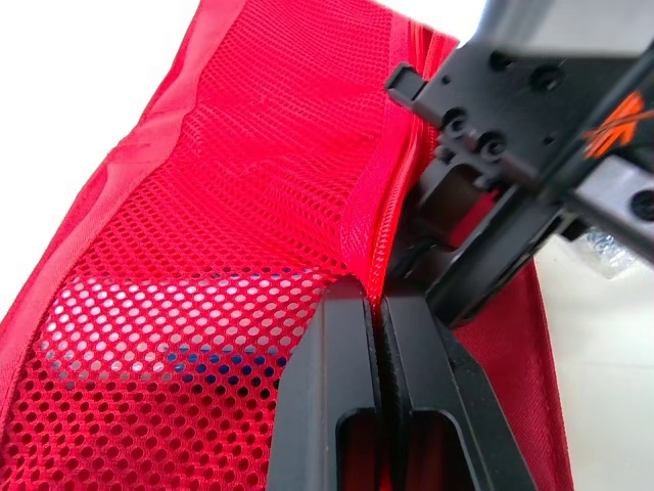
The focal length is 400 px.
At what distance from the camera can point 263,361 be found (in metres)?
0.102

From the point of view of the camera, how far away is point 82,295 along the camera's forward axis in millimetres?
123

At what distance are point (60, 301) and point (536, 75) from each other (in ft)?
0.474

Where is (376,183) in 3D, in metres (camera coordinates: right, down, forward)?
(0.014, -0.018, 0.114)

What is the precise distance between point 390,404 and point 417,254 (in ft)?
0.177

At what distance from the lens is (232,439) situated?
0.093 meters

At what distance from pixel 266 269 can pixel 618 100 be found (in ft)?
0.301

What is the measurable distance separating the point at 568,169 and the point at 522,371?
0.070 m

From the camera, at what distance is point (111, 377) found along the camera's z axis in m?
0.105

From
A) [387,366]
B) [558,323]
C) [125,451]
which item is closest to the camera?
[387,366]

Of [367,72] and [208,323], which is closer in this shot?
[208,323]

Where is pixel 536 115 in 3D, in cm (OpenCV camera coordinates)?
(4.6, -2.9, 8.8)

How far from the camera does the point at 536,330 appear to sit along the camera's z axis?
0.430ft

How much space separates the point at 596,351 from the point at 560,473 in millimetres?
46

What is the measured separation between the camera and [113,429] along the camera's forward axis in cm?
9.6

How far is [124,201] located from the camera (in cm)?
14.8

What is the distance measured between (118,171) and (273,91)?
0.244 feet

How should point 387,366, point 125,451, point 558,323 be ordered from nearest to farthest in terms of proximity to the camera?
point 387,366
point 125,451
point 558,323

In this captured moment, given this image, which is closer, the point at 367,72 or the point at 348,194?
the point at 348,194

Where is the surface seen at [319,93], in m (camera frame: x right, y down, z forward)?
(-0.004, -0.064, 0.169)

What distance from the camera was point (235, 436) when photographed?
94 mm

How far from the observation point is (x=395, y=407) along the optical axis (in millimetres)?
61

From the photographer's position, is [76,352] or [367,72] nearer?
[76,352]
